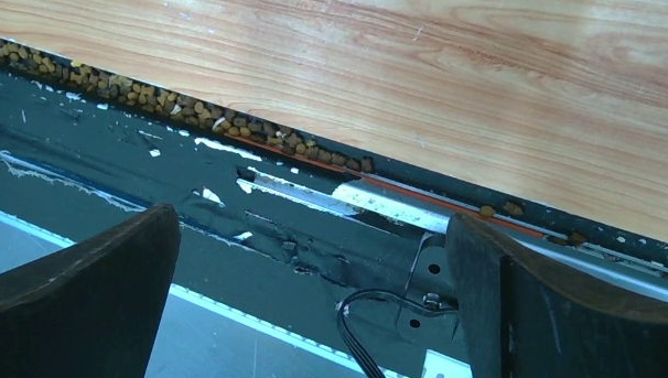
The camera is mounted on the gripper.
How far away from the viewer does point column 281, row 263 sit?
291 millimeters
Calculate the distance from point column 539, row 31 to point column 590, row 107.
39 millimeters
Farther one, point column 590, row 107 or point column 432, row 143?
point column 432, row 143
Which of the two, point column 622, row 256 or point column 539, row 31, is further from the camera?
point column 622, row 256
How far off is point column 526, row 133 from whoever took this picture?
209 millimeters
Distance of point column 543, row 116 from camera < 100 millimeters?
no
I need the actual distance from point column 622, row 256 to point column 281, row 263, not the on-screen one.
183 millimeters
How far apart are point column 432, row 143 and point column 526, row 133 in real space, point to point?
42 millimeters
